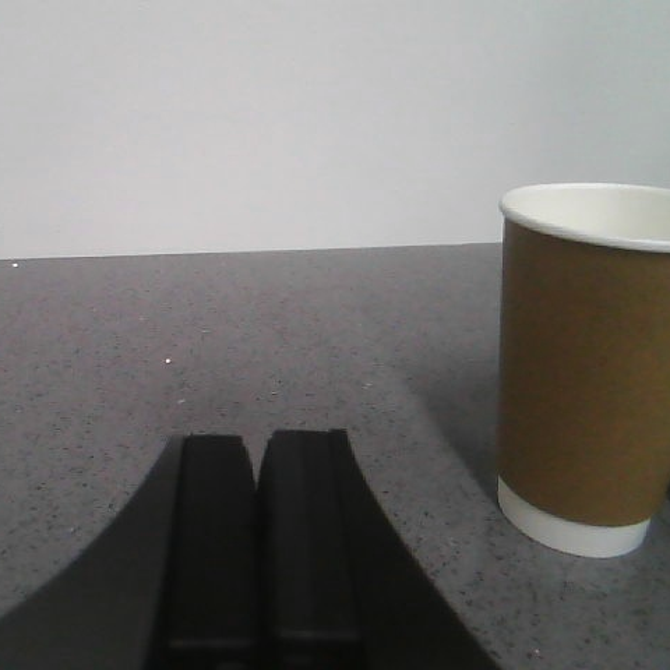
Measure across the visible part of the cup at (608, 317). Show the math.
Real span ≈ 14.8 cm
Edge pixels: (607, 556), (609, 185)
Span in the image = √((609 − 607)² + (556 − 185)²) = 371 px
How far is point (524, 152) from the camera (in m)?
0.642
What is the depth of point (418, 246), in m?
0.663
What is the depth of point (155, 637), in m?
0.066
